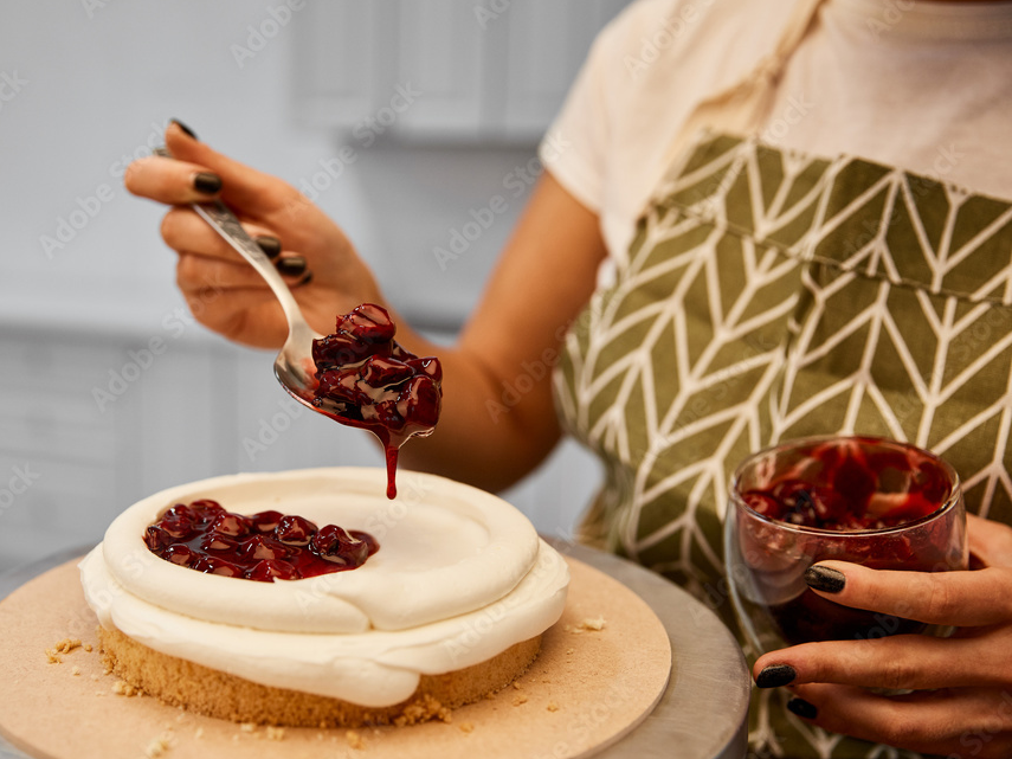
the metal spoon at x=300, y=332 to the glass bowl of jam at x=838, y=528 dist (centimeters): 25.2
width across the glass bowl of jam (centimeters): 10.0
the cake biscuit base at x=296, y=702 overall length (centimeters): 15.5
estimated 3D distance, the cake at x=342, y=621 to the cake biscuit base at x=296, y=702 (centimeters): 3.4
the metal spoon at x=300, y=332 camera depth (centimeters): 65.9
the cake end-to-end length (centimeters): 17.6
